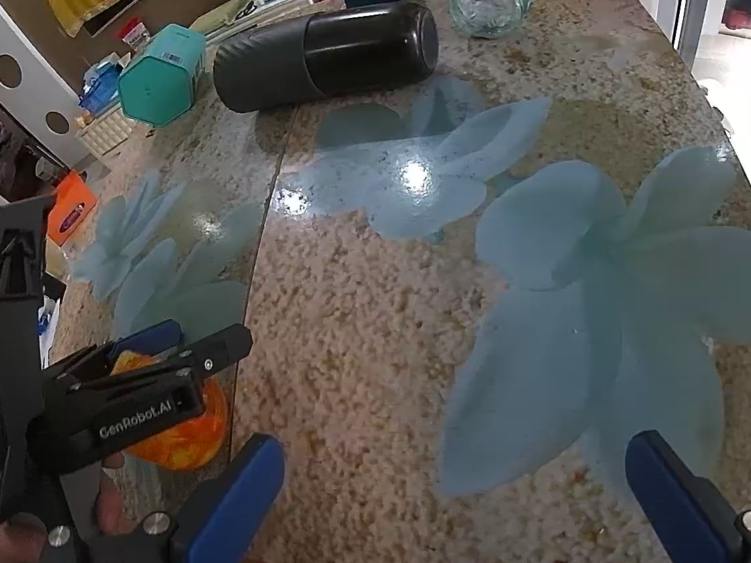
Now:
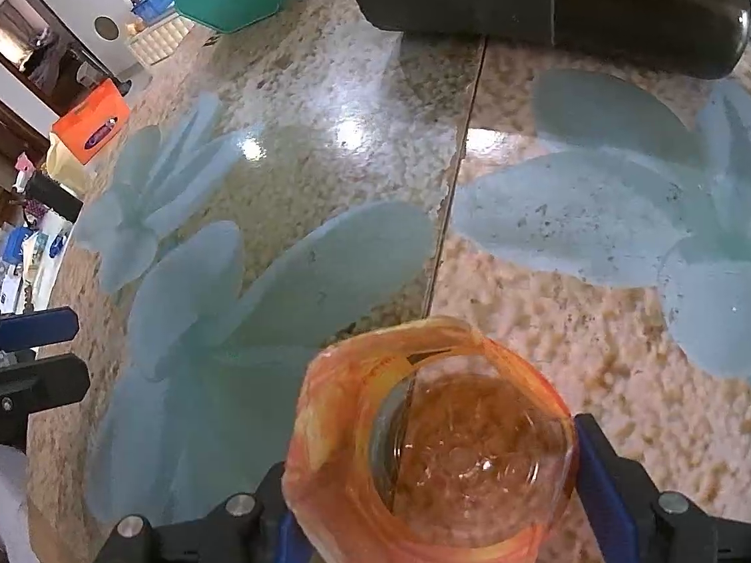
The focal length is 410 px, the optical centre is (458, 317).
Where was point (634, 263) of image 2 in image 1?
[353, 198]
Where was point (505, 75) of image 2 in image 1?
[304, 123]
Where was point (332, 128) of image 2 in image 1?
[219, 176]
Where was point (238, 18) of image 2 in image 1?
[165, 115]
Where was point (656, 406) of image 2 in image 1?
[362, 264]
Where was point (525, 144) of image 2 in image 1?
[308, 158]
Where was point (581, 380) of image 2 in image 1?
[322, 261]
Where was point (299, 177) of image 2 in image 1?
[203, 206]
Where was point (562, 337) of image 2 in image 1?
[315, 244]
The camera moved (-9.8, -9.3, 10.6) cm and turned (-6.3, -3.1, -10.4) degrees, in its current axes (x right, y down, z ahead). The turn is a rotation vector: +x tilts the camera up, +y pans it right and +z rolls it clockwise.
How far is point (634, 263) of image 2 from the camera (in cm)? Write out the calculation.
In image 1: (353, 198)
Lens distortion: too large to triangulate
Depth by eye ≈ 13.4 cm
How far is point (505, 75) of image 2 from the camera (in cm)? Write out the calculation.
In image 1: (304, 123)
Lens distortion: too large to triangulate
Depth by eye ≈ 16.9 cm
